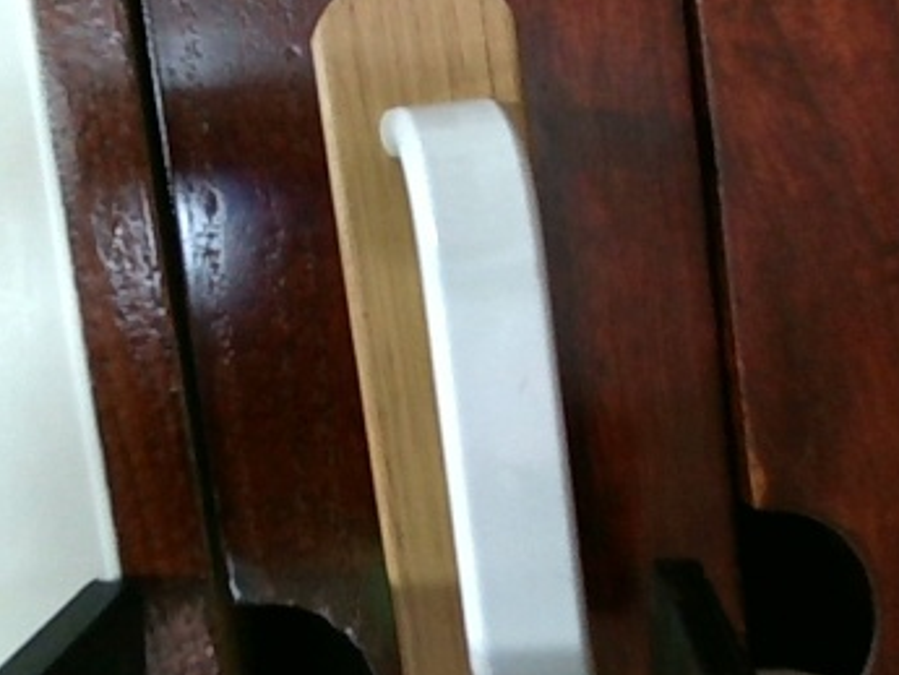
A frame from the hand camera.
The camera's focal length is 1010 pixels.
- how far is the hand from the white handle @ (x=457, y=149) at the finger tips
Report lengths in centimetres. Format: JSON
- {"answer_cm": 7.4}
